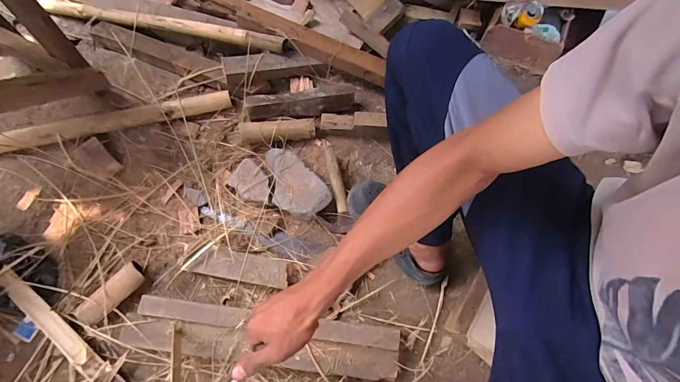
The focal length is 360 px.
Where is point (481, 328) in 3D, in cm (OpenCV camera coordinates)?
(21.4, 20.7, 53.9)

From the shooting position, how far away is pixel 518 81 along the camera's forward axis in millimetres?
1056

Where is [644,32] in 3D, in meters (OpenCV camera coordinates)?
(0.186, -0.097, 0.219)

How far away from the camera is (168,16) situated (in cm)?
97.5

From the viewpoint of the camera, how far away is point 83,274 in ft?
2.499

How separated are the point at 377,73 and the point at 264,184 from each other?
41.5cm

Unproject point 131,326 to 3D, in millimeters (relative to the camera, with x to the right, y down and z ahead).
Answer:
(-422, 275, 724)

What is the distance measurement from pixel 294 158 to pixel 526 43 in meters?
0.727

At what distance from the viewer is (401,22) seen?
1.068 metres

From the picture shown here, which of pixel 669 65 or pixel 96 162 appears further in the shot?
pixel 96 162

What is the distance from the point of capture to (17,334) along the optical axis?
74.3 centimetres

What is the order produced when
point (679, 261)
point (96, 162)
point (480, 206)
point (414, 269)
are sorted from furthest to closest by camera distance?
point (96, 162) → point (414, 269) → point (480, 206) → point (679, 261)

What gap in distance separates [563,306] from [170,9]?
1.108 meters

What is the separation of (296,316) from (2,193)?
0.876 m

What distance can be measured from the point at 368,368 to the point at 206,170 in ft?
1.911

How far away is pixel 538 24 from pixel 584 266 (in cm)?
83.4

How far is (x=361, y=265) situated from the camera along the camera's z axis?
41.1 cm

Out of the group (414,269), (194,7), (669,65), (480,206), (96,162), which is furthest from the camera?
(194,7)

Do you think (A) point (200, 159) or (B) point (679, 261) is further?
(A) point (200, 159)

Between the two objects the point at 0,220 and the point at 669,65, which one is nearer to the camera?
the point at 669,65

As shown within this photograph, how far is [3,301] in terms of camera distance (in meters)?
0.715

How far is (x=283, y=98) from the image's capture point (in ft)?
2.957

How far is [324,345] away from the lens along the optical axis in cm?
72.1
